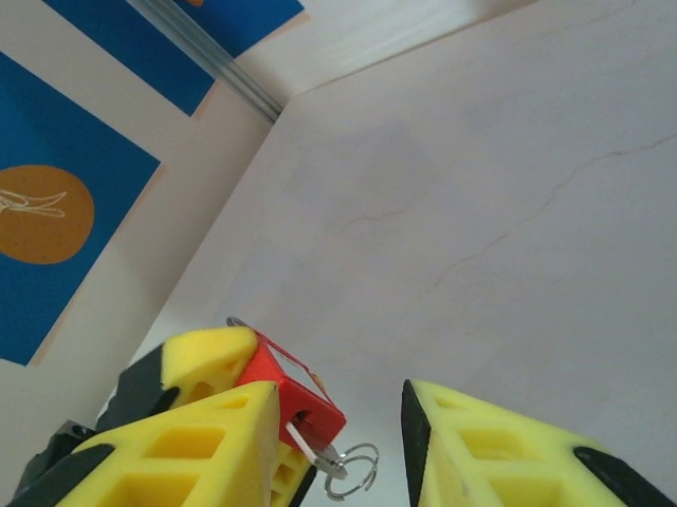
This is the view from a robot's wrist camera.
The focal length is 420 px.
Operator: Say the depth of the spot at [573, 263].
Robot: 27.7 cm.
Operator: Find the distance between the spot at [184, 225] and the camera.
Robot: 80.7 cm.
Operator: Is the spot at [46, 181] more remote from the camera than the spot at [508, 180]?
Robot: Yep.
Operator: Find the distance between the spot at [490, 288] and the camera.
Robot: 31.1 cm.
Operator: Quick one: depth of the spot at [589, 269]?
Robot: 26.7 cm.
